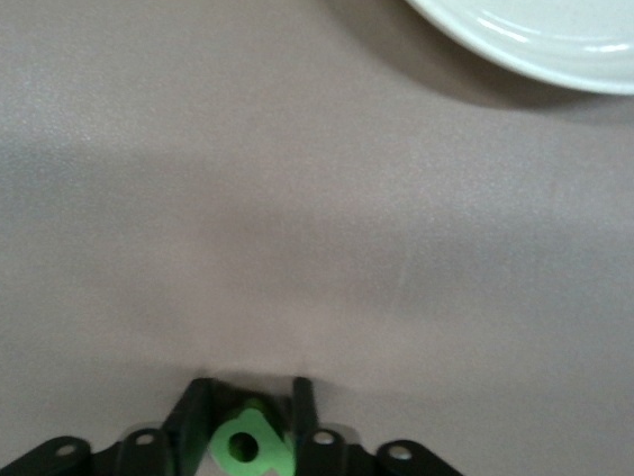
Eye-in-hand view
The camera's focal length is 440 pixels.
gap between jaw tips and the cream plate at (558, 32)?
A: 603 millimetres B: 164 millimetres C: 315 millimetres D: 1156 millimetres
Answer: B
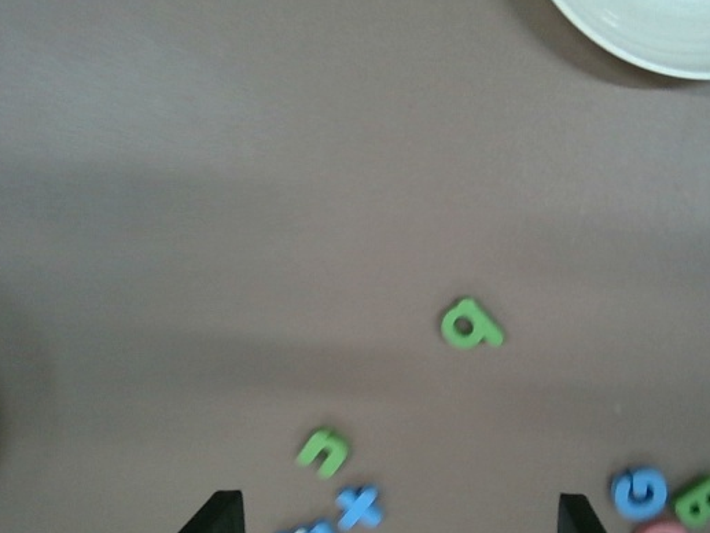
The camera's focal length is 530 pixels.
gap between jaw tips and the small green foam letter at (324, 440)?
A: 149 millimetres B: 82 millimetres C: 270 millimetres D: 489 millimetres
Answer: A
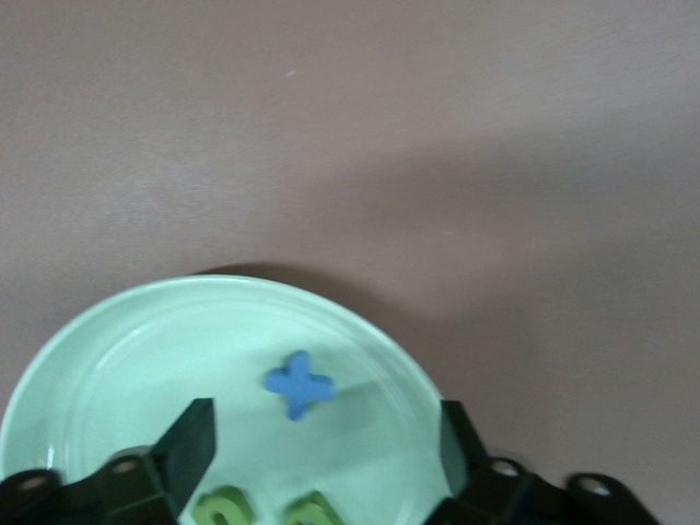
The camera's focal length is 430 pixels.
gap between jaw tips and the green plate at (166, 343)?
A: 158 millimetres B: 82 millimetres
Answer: B
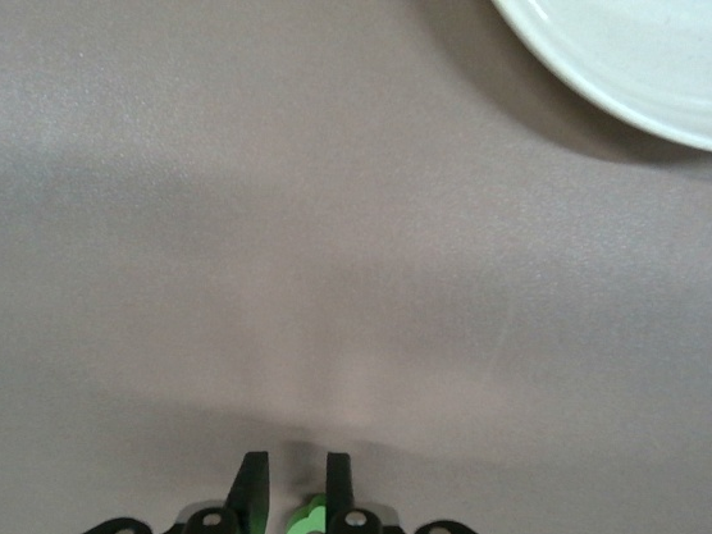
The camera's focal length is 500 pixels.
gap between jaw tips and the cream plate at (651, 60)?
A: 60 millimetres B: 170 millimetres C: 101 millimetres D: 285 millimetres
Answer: B
